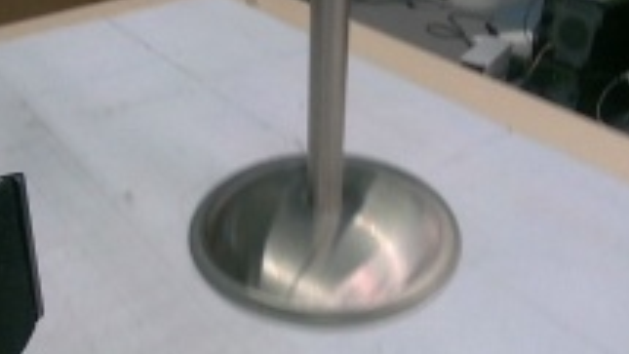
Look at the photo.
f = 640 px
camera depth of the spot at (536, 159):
41.9 cm.
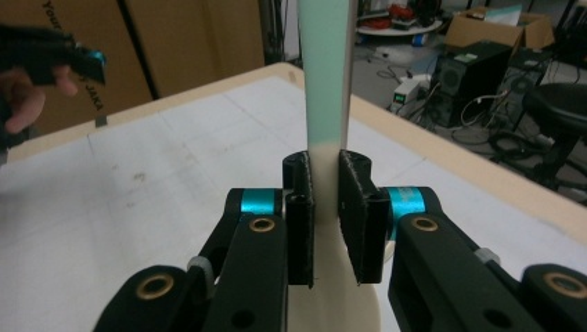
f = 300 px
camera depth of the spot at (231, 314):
4.2 cm.
